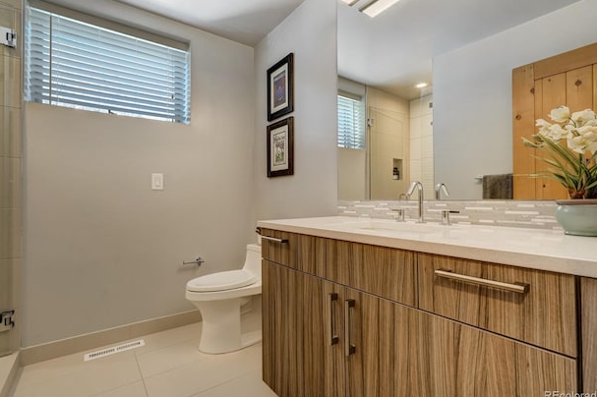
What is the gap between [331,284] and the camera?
40.6 inches

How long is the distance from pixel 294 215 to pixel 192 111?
3.80ft

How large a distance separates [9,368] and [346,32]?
2.63 meters

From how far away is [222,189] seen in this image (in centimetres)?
241

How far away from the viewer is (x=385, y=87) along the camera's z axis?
5.26 feet

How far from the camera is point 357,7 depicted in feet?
5.44

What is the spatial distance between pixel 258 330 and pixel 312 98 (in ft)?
5.59

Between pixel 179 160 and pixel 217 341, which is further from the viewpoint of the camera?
pixel 179 160

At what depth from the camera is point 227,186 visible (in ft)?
8.00

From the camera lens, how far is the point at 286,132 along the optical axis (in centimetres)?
216

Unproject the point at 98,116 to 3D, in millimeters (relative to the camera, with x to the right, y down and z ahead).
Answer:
(-1343, -553, 1902)

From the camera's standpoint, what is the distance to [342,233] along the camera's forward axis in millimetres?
980

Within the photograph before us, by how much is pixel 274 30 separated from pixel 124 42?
112 centimetres

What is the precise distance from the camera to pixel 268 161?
93.0 inches

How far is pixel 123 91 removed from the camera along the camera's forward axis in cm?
203

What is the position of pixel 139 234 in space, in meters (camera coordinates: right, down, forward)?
(-1.14, 0.26, 2.04)

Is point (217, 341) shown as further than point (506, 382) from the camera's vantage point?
Yes

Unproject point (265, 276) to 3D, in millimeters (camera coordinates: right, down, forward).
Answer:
(-164, 380, 1404)

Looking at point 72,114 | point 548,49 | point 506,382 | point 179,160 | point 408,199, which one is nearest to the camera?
point 506,382

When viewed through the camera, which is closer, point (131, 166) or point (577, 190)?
point (577, 190)

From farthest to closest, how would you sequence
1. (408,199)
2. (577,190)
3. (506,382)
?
1. (408,199)
2. (577,190)
3. (506,382)

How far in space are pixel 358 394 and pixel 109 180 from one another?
1.93m

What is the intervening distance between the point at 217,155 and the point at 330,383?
186cm
